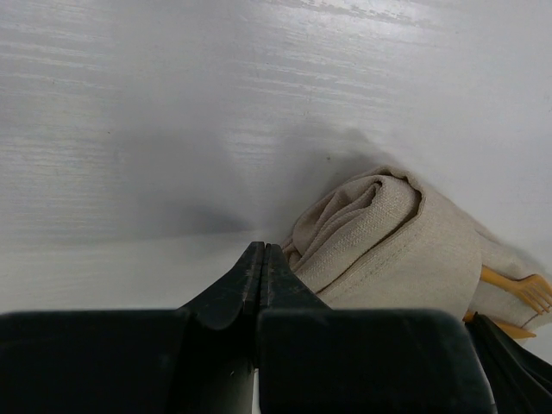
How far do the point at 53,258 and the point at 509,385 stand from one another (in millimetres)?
238

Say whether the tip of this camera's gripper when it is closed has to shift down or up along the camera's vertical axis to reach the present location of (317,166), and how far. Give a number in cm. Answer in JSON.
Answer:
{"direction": "up", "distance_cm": 3.6}

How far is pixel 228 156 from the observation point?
0.14m

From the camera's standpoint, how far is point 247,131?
13.2 cm

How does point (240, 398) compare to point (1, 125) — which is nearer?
point (240, 398)

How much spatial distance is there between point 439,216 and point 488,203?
0.08 metres

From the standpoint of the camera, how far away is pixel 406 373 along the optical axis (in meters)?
0.03

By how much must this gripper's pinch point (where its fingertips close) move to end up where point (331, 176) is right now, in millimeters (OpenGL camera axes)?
(30, 33, -7)

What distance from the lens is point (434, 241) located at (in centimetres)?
15.3

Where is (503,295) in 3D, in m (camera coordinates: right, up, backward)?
(0.160, -0.059, -0.237)

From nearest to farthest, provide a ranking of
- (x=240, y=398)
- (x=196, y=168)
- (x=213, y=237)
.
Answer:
(x=240, y=398) → (x=196, y=168) → (x=213, y=237)

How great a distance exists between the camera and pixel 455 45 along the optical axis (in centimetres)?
13.8

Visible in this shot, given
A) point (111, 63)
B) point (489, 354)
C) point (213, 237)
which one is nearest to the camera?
point (111, 63)

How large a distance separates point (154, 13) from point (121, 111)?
3.3 centimetres

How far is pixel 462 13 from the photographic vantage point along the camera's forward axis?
0.13 metres

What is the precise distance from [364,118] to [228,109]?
59 mm

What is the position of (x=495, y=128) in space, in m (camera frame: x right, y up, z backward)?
(0.111, 0.042, -0.170)

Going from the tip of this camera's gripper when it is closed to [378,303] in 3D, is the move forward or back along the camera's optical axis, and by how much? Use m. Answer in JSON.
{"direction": "forward", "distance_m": 0.029}

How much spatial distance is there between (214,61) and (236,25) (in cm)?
1.4

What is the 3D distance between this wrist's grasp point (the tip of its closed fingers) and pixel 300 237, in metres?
0.02

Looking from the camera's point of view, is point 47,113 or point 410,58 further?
point 410,58

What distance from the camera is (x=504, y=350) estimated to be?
7.75 inches

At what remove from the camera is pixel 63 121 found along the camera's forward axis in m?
0.11

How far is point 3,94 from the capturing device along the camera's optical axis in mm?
102

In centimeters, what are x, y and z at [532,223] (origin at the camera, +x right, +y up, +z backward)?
(17.5, -0.8, -22.9)

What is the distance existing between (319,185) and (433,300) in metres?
0.10

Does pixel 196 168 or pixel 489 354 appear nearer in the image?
pixel 196 168
